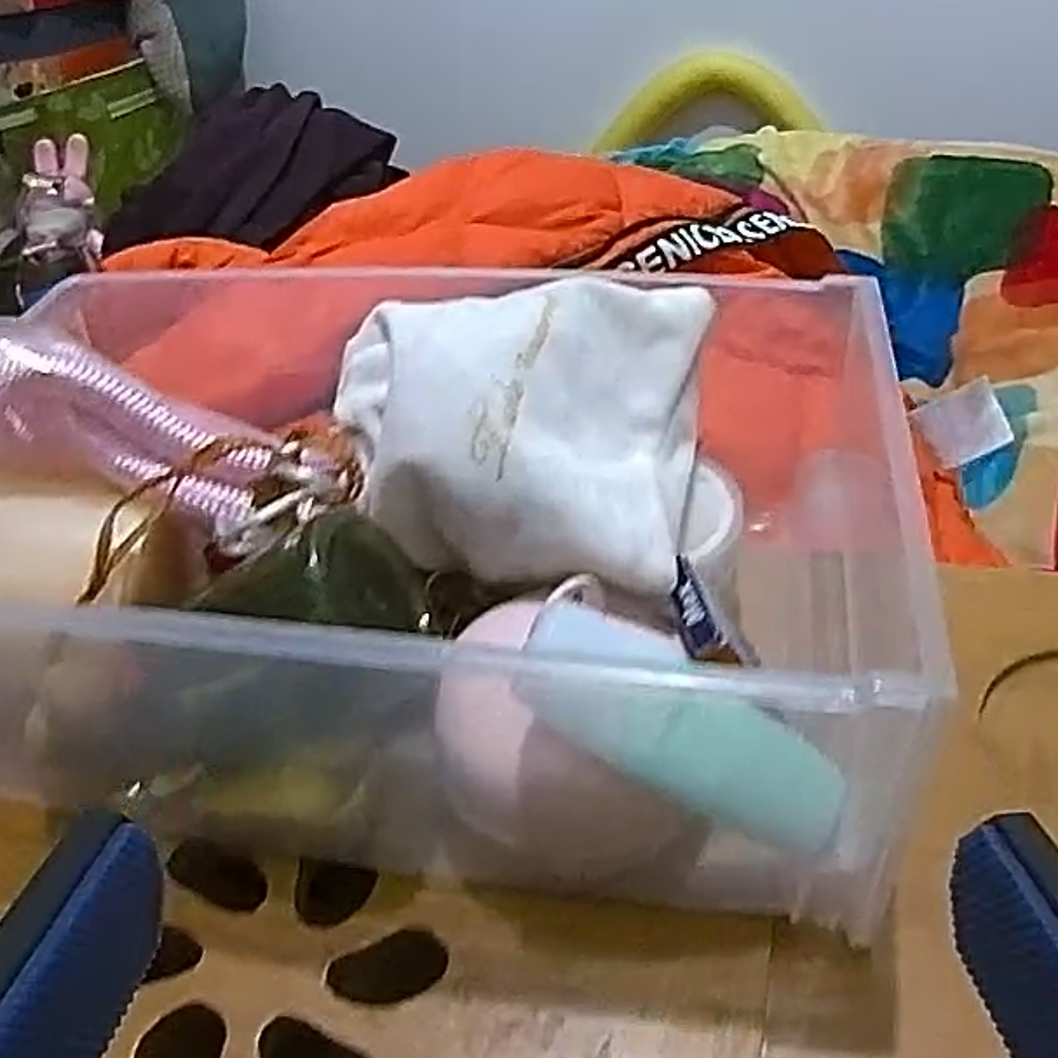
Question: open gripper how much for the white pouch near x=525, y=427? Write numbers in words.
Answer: Ninety-one millimetres.

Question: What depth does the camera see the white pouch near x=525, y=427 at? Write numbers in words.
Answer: Two hundred thirty-nine millimetres.

